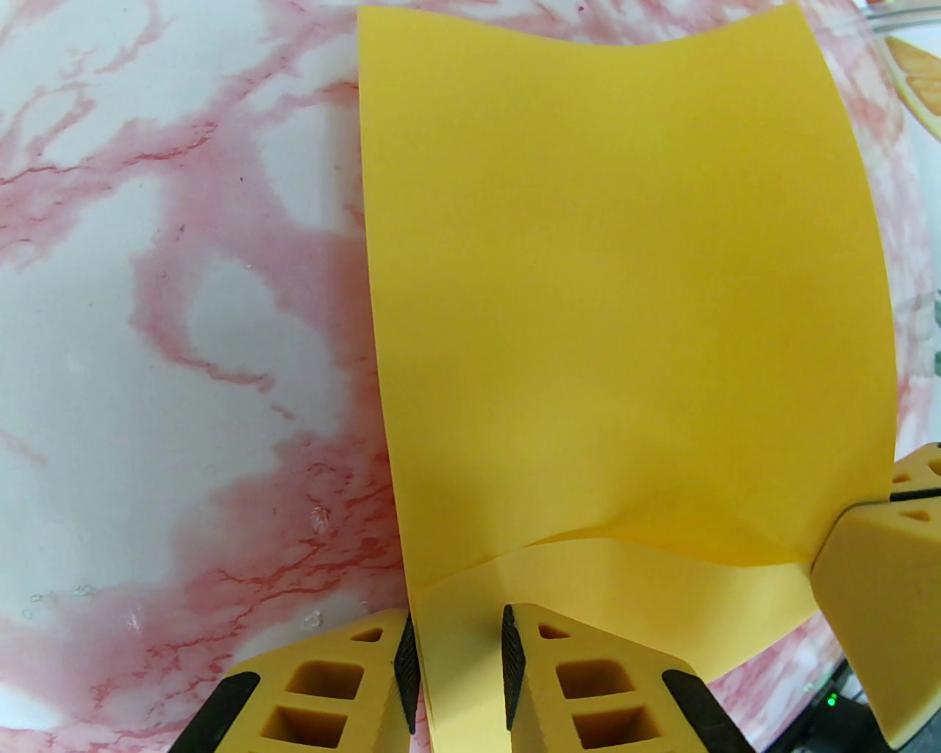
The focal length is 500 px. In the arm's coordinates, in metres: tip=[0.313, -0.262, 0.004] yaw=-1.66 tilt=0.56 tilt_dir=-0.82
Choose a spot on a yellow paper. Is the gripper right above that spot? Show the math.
Yellow paper: at (625, 294)
Where the gripper would land: (429, 608)
Error right in the picture ≈ 0.036 m
Error up in the picture ≈ 0.062 m
Picture right, in the arm's axes = (cos(yaw), sin(yaw)) = (cos(-1.66), sin(-1.66)) = (-0.089, -0.996)
Picture up, in the arm's axes = (-sin(yaw), cos(yaw)) = (0.996, -0.089)
Move = error right × picture right + error up × picture up = 0.036 × (-0.089, -0.996) + 0.062 × (0.996, -0.089) = (0.059, -0.041) m
New position = tip + move = (0.313, -0.262) + (0.059, -0.041) = (0.372, -0.303) m
Distance to move = √(0.059² + (-0.041)²) = 0.072 m
Lined up (within 0.02 m)? 0.072 ≥ 0.02, so no
